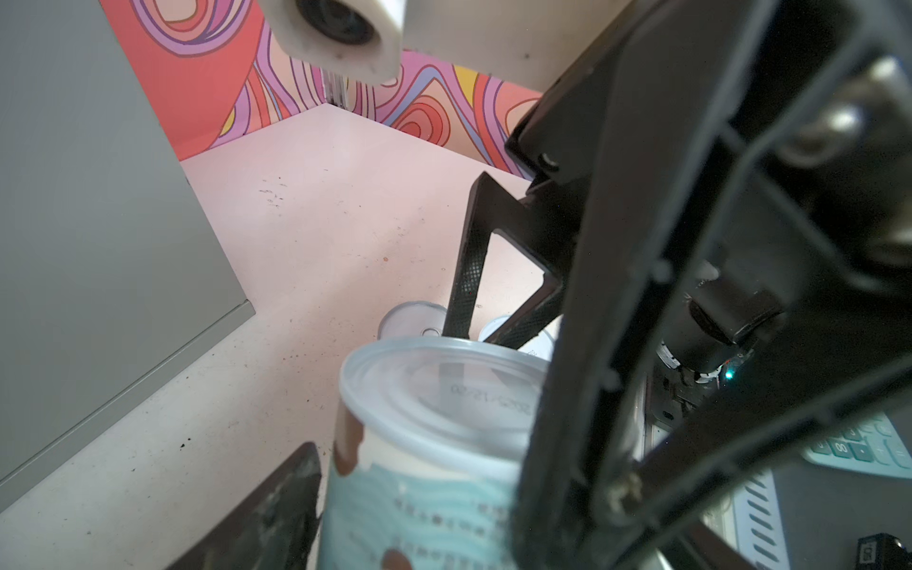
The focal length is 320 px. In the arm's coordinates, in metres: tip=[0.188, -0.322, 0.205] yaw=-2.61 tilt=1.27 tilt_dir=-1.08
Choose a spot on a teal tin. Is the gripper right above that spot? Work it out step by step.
Teal tin: at (424, 474)
Spot straight below the gripper: (420, 562)
Gap right in the picture ~ -0.010 m
Gap up in the picture ~ -0.015 m (measured in the arm's xy plane; from this camera angle, the point appears above the landing spot)
Picture right, in the arm's axes = (cos(yaw), sin(yaw)) = (cos(-2.61), sin(-2.61)) = (-0.862, -0.507)
Picture up, in the arm's axes = (-sin(yaw), cos(yaw)) = (0.507, -0.862)
Move = gap right * picture right + gap up * picture up = -0.010 * (-0.862, -0.507) + (-0.015) * (0.507, -0.862) = (0.001, 0.018) m
New position = tip + move = (0.188, -0.322) + (0.001, 0.018) = (0.189, -0.304) m
Distance to move = sqrt(0.001**2 + 0.018**2) = 0.018 m
Lined up (within 0.02 m)? 0.018 < 0.02, so yes
